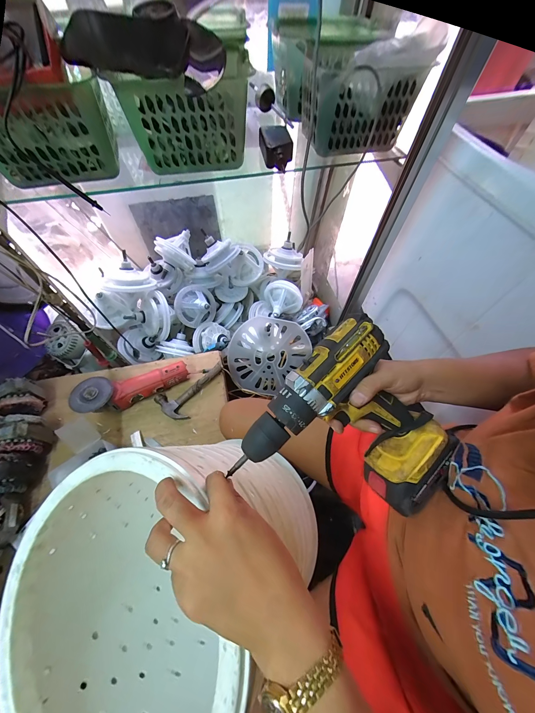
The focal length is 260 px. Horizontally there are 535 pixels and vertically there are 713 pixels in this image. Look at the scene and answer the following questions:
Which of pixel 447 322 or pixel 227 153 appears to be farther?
pixel 447 322

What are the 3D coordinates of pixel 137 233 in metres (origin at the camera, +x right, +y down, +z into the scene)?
(-0.534, -0.506, 1.054)

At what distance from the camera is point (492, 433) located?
0.229 meters

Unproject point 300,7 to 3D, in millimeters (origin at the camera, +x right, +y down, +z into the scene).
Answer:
(58, -612, 450)

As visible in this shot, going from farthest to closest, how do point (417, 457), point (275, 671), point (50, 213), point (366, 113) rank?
point (50, 213) → point (366, 113) → point (417, 457) → point (275, 671)

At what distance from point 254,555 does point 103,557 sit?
35.8 centimetres

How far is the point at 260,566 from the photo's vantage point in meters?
0.192

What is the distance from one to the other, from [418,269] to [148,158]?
59.6 cm

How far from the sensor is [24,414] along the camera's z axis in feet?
2.047

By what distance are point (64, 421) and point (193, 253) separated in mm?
657

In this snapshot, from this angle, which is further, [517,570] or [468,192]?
[468,192]

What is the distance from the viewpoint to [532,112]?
24.22 inches

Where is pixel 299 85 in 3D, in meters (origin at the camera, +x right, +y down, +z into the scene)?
(0.060, -0.500, 0.473)

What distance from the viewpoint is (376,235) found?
26.71 inches

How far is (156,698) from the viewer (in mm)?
322

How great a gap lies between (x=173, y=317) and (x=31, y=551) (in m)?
0.719

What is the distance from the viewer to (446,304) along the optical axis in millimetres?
556

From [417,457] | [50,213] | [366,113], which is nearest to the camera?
[417,457]

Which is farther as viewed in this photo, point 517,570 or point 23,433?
point 23,433

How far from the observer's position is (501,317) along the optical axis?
0.451m

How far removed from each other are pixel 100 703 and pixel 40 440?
523 mm

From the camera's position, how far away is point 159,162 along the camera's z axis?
0.422 meters

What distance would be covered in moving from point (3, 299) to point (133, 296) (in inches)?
11.80
